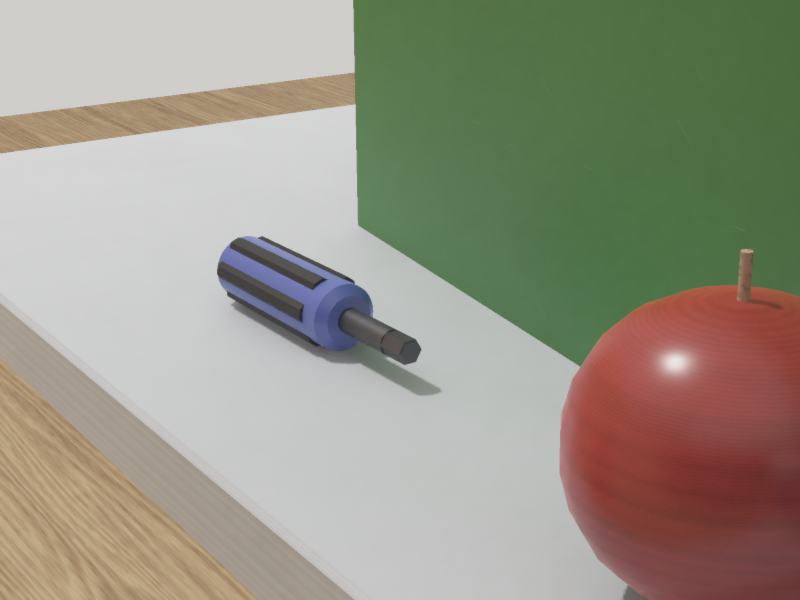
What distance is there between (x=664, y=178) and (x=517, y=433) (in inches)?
3.12

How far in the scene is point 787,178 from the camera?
0.331 m

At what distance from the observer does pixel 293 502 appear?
0.350 meters

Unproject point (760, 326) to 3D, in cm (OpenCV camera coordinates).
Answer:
(6.9, 0.5, 27.1)

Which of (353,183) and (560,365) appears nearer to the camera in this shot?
(560,365)

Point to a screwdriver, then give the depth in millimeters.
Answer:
[307,298], 440 millimeters

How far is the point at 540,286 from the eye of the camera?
44.7 cm

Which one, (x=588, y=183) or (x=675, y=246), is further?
(x=588, y=183)

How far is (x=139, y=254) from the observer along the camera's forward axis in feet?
1.789

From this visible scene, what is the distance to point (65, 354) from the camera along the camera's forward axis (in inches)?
17.73

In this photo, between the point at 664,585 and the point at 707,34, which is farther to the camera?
the point at 707,34

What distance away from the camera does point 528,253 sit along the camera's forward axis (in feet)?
1.480

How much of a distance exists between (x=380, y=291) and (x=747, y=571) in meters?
0.254

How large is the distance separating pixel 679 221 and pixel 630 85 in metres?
0.041

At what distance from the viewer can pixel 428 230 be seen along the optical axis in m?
0.518

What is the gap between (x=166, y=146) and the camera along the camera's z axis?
2.356 feet

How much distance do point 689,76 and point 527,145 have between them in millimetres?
89

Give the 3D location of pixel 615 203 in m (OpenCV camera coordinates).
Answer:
(0.061, -0.027, 0.400)
